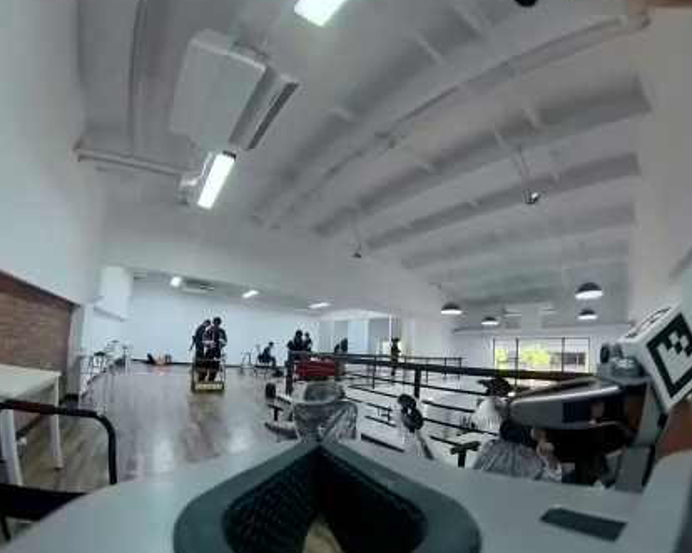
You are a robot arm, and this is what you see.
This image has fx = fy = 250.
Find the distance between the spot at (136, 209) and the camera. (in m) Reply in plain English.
The z-distance from the camera to the spot at (136, 209) is 3.18 metres.
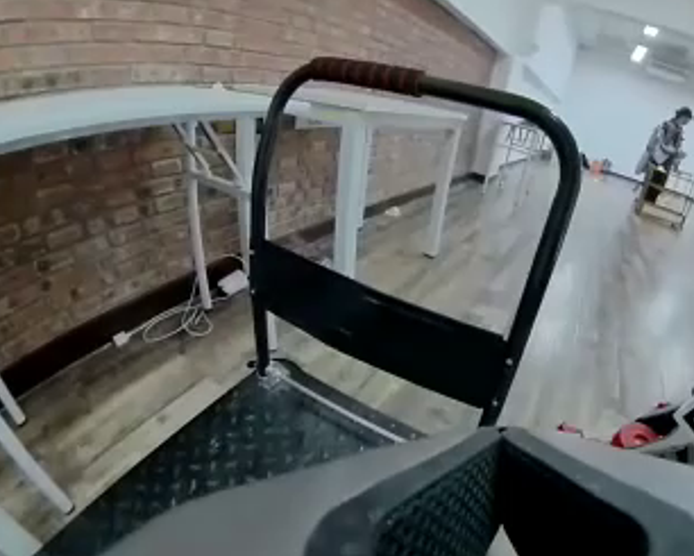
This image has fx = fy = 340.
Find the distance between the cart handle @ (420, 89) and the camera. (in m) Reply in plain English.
The z-distance from the camera to the cart handle @ (420, 89) is 0.40 metres.
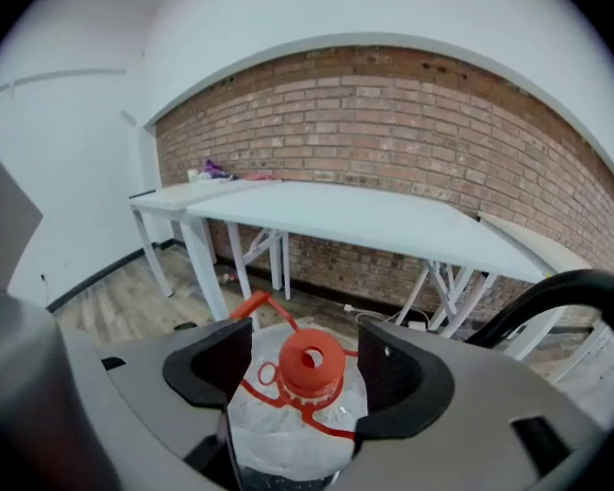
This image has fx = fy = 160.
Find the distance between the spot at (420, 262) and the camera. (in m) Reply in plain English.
The z-distance from the camera to the spot at (420, 262) is 0.74 metres.
